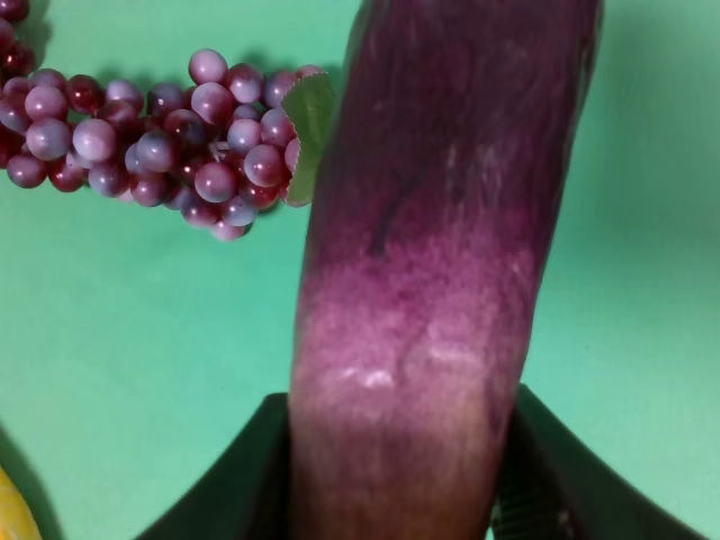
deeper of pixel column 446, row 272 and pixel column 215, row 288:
Pixel column 215, row 288.
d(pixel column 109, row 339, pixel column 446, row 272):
12.3 inches.
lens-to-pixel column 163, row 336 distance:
14.2 inches.
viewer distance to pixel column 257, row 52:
14.7 inches.
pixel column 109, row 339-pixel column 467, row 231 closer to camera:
Pixel column 467, row 231.
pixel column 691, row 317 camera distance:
12.4 inches.
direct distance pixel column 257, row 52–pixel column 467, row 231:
12.3 inches.
